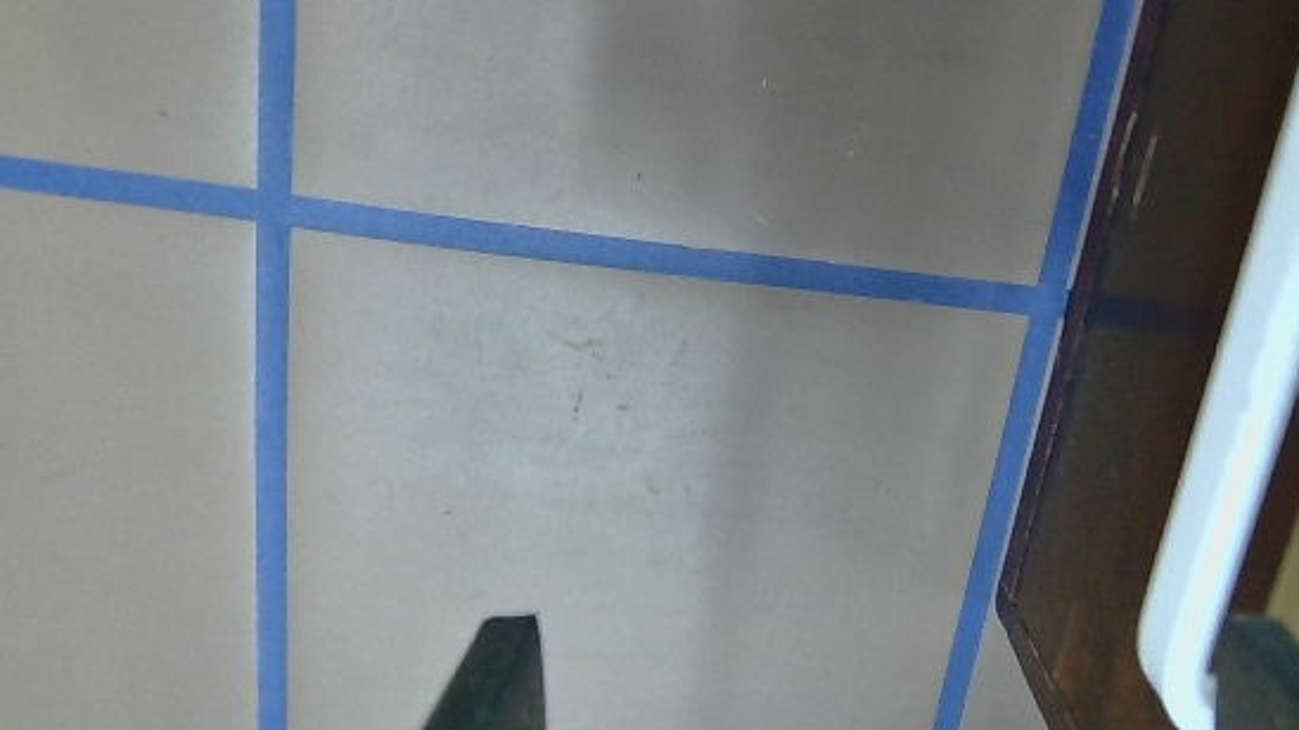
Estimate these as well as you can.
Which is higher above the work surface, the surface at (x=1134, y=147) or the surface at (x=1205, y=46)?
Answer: surface at (x=1205, y=46)
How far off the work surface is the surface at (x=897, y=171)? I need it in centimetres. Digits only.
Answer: 0.0
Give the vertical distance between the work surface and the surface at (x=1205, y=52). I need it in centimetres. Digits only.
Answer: 4.5
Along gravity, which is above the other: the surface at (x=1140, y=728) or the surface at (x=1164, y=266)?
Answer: surface at (x=1140, y=728)
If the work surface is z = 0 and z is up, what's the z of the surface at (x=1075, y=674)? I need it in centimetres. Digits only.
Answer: 6.8
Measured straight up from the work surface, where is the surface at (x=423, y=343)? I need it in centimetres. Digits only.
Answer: 0.0
